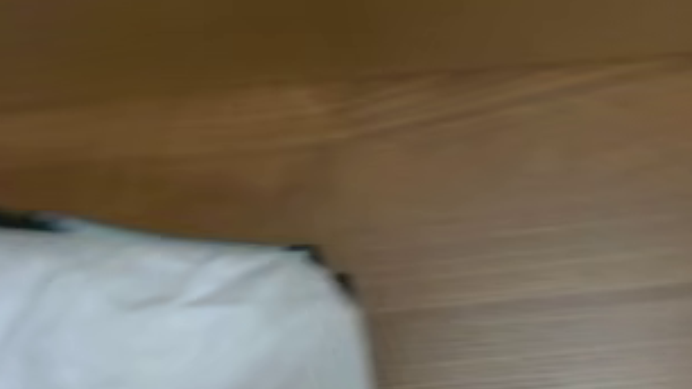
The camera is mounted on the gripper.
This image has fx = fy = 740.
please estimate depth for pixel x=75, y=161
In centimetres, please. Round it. Approximately 52 cm.
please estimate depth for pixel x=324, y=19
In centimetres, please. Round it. Approximately 45 cm.
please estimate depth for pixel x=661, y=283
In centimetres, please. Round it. Approximately 44 cm.
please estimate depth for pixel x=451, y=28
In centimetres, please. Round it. Approximately 46 cm.
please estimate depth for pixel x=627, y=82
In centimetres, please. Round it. Approximately 50 cm.
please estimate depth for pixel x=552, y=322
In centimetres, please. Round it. Approximately 44 cm.
